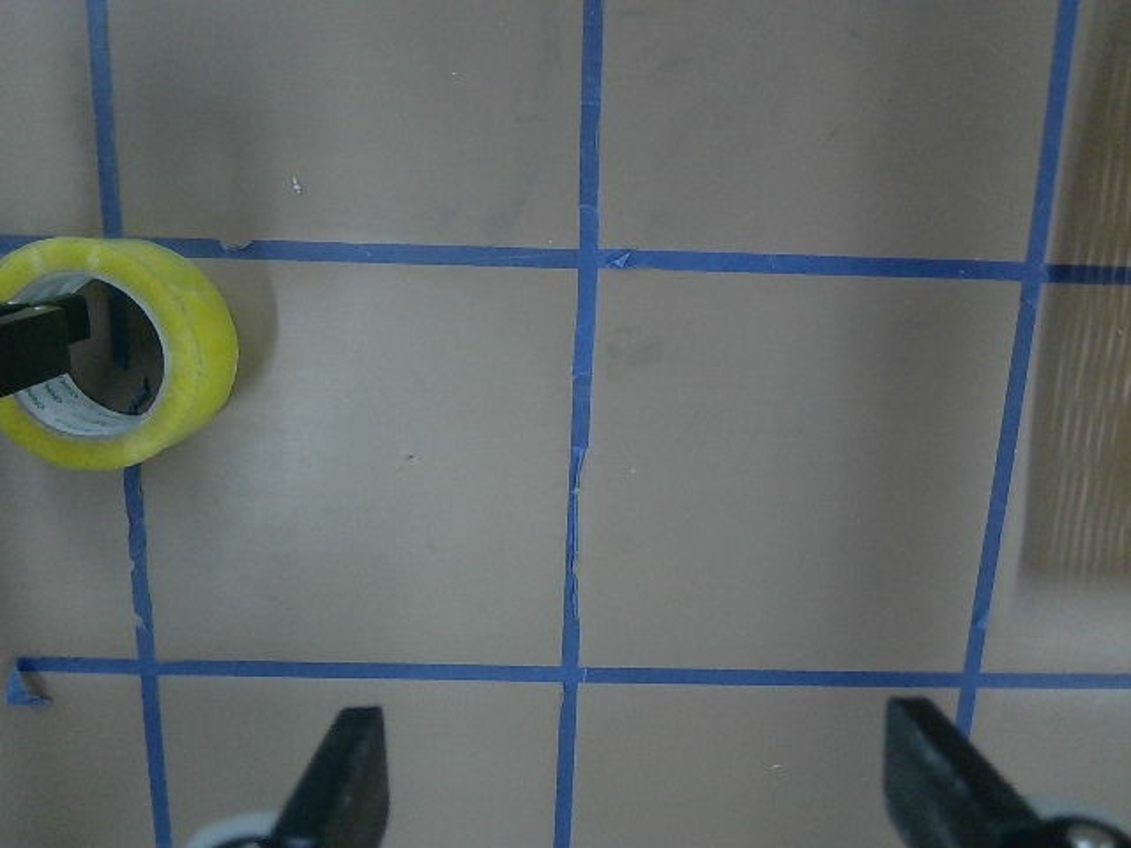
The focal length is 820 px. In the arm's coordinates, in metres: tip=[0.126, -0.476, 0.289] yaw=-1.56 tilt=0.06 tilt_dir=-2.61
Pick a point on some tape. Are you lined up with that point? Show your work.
Tape: at (53, 419)
Where the gripper would land: (579, 450)
Offset right in the picture ≈ -0.259 m
Offset up in the picture ≈ 0.030 m
Picture right, in the arm's axes = (cos(yaw), sin(yaw)) = (cos(-1.56), sin(-1.56)) = (0.011, -1.000)
Picture up, in the arm's axes = (-sin(yaw), cos(yaw)) = (1.000, 0.011)
Move = offset right · picture right + offset up · picture up = -0.259 · (0.011, -1.000) + 0.030 · (1.000, 0.011) = (0.027, 0.259) m
Target = tip + move = (0.126, -0.476) + (0.027, 0.259) = (0.153, -0.217) m
Distance to move = √(0.027² + 0.259²) = 0.260 m
Lined up (within 0.02 m)? 0.260 ≥ 0.02, so no
